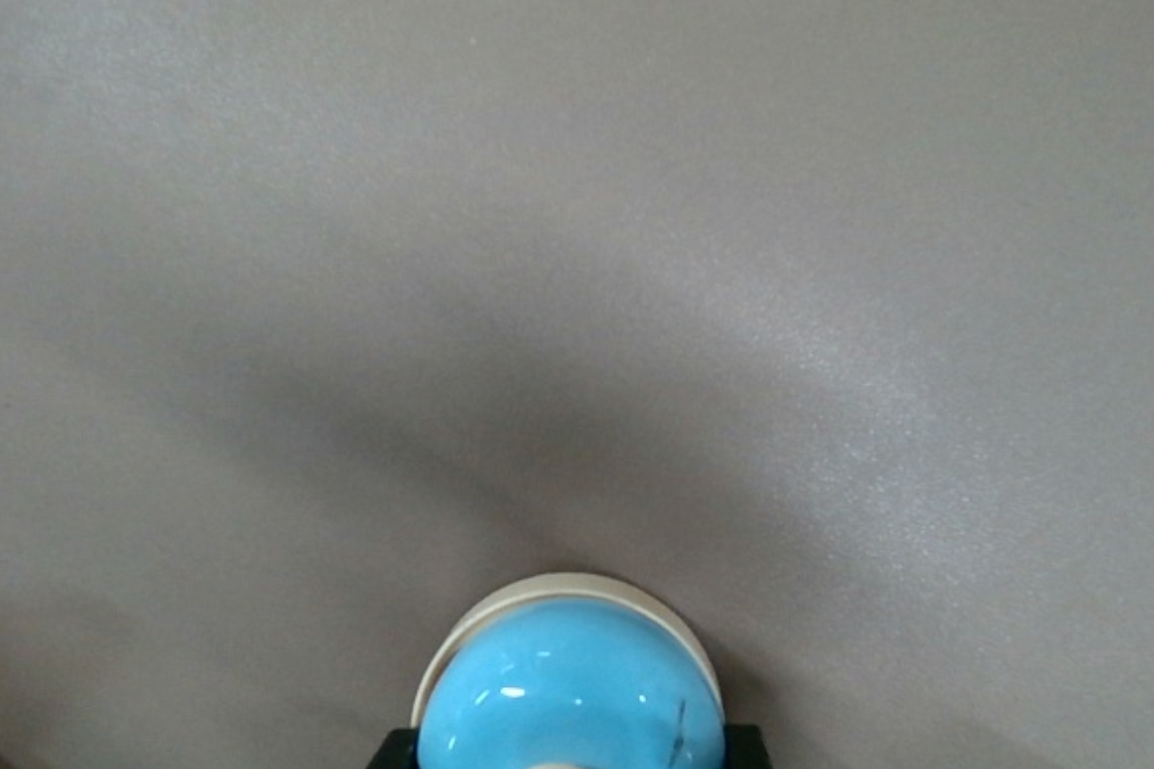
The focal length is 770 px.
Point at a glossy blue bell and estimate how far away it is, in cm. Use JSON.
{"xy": [573, 768], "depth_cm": 12.0}
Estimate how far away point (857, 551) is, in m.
0.160
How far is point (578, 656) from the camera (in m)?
0.131
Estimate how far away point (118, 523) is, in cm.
17.2
